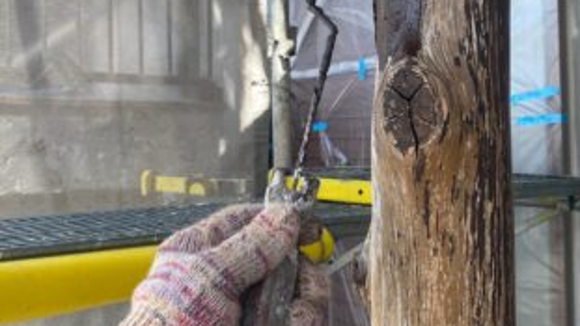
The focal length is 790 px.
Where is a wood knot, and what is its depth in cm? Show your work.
Position in the image: (411, 107)
Edge pixels: (403, 64), (416, 149)
Size in pixels = sqrt((416 - 403)**2 + (149 - 64)**2) = 86 px
True size ~ 6.7 cm
Distance = focal length * true size / size in pixels = 790 * 6.7 / 86 = 61.5 cm
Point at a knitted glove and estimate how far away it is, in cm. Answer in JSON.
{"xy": [185, 323], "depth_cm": 58.8}
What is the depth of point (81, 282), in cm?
82.4
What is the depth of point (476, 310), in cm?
61.6
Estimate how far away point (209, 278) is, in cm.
61.0
